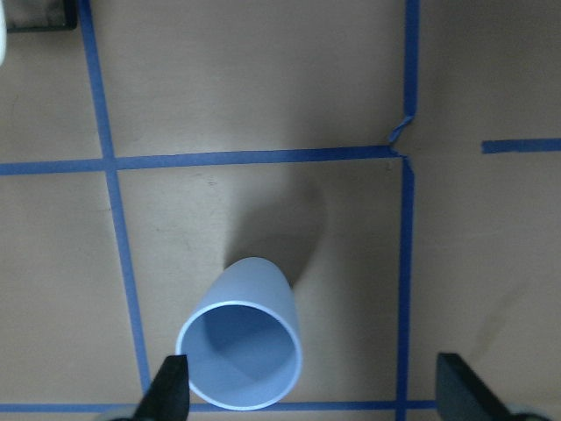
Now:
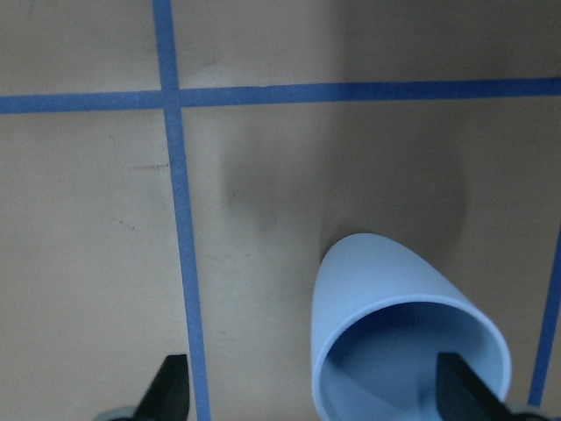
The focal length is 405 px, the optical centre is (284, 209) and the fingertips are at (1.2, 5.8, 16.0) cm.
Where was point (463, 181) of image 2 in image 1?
[325, 219]
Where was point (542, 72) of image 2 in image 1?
[369, 141]
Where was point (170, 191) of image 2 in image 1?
[112, 227]
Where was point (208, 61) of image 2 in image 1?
[132, 139]
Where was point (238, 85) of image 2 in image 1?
[155, 154]
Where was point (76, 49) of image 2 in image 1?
[44, 131]
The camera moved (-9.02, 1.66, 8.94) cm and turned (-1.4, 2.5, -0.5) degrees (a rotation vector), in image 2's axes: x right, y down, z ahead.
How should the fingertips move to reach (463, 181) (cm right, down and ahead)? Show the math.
Same point in image 1: (325, 219)
Lens distortion: small
Corrected for the turn = (325, 219) rotated by (1.4, -2.5, 0.5) degrees = (307, 209)
Shift in x = 307 - 463 = -156 px
Pixels from centre = 307 - 284 = 23 px
Depth = (focal length · move right - pixels from centre · move ahead) / shift = (405 · (-9.02) - 23 · 8.94) / (-156) = (-3653.1 - 205.62) / (-156) = -3858.72 / (-156) = 24.7 cm
Right of the camera = (x - centre x) · depth / focal length = (463 - 284) · 24.7 / 405 = 10.9 cm
Down from the camera = (y - centre y) · depth / focal length = (181 - 209) · 24.7 / 405 = -1.7 cm
Offset = (right, down, depth) - fingertips = (10.9, -1.7, 24.7) - (1.2, 5.8, 16.0) = (9.7, -7.5, 8.7) cm
Is that point where the fingertips would close? no
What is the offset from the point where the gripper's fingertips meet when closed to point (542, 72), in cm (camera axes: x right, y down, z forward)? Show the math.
Same point in image 1: (369, 141)
Lens distortion: small
Corrected for the turn = (369, 141) rotated by (1.4, -2.5, 0.5) degrees = (352, 132)
Shift in x = 352 - 542 = -190 px
Pixels from centre = 352 - 284 = 68 px
Depth = (focal length · move right - pixels from centre · move ahead) / shift = (405 · (-9.02) - 68 · 8.94) / (-190) = (-3653.1 - 607.92) / (-190) = -4261.02 / (-190) = 22.4 cm
Right of the camera = (x - centre x) · depth / focal length = (542 - 284) · 22.4 / 405 = 14.3 cm
Down from the camera = (y - centre y) · depth / focal length = (72 - 209) · 22.4 / 405 = -7.6 cm
Offset = (right, down, depth) - fingertips = (14.3, -7.6, 22.4) - (1.2, 5.8, 16.0) = (13.1, -13.4, 6.4) cm
Is that point where the fingertips would close? no
